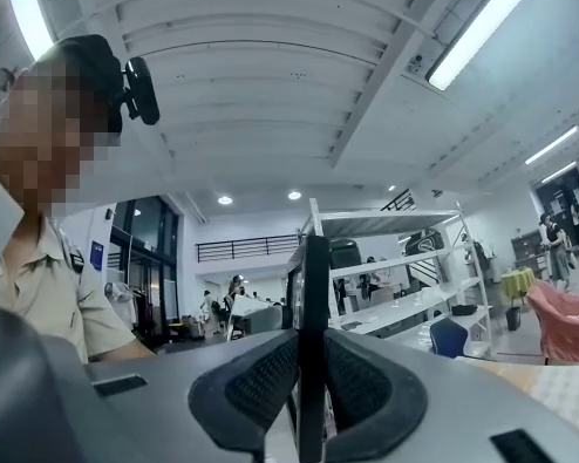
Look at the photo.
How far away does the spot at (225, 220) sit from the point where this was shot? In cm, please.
The depth is 772.6cm.
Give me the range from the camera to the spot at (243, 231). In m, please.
Looks like 7.621m.
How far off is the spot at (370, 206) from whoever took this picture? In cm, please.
The depth is 708.8cm.
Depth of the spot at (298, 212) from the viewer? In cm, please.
I'd estimate 798.8cm.
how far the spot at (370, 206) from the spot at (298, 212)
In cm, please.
Straight line: 324.5cm.
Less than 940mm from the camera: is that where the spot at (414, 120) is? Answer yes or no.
No
